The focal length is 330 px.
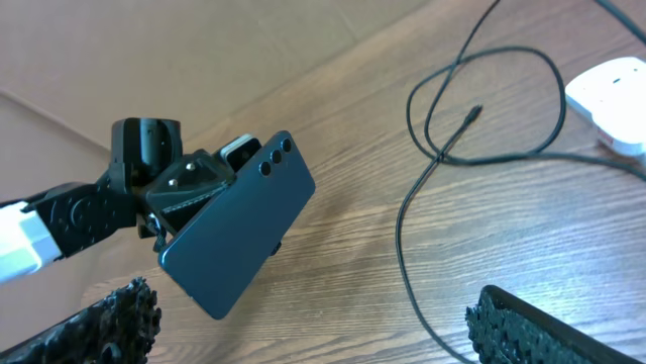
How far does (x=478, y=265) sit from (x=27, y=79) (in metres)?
1.040

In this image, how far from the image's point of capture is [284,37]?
0.667m

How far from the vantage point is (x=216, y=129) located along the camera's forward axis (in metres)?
0.856

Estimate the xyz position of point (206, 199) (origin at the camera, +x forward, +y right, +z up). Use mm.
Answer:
(267, -93, -16)

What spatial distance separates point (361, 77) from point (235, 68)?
303mm

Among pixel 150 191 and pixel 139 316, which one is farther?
pixel 150 191

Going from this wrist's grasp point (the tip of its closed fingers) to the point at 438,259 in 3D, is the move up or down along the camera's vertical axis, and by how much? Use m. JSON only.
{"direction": "down", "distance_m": 0.055}

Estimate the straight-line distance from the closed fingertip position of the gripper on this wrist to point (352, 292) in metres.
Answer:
0.344

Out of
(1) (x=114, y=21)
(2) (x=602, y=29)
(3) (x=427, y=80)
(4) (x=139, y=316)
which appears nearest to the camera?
(4) (x=139, y=316)

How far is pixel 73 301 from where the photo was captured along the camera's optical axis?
87.8 centimetres

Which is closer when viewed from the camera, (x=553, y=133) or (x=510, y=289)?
(x=510, y=289)

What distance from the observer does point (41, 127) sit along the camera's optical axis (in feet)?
3.006

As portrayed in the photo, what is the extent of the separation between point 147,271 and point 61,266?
1.103 feet

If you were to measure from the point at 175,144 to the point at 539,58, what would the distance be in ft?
1.500

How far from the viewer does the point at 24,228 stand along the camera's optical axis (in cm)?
27.7

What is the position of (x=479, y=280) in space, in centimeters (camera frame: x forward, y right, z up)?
(34.0, 16.6, -10.4)

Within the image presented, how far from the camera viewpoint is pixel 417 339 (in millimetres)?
349

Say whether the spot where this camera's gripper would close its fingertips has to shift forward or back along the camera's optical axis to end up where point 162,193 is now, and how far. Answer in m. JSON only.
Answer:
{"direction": "forward", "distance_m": 0.176}

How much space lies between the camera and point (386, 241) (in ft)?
1.387

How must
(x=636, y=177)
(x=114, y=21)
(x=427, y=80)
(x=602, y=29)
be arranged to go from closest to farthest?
(x=636, y=177) < (x=602, y=29) < (x=427, y=80) < (x=114, y=21)

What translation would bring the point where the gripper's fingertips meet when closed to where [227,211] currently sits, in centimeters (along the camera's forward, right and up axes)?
(15.8, -7.1, 1.1)

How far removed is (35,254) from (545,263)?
0.466 metres

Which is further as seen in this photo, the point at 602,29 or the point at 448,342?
the point at 602,29

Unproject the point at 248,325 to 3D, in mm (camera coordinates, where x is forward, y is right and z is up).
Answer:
(495, -109, -219)

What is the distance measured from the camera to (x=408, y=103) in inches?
19.84

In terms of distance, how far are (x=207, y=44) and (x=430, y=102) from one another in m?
0.481

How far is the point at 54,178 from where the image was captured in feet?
2.998
